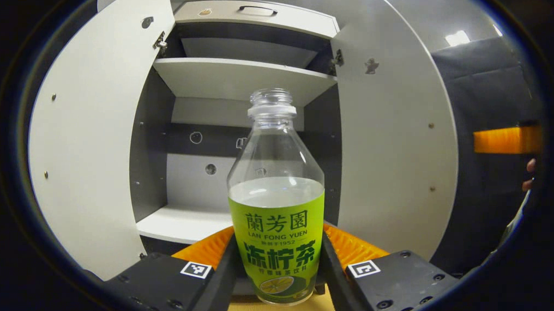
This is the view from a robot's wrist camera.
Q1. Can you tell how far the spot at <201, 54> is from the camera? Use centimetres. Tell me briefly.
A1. Estimated at 50.7 centimetres.

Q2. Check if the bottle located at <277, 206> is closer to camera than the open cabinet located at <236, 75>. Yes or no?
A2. Yes

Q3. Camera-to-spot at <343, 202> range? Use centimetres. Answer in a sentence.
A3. It's 36.8 centimetres away.

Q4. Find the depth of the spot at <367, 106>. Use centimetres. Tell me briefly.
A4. Roughly 30.7 centimetres from the viewpoint.

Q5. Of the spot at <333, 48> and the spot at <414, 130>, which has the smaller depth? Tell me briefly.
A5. the spot at <414, 130>

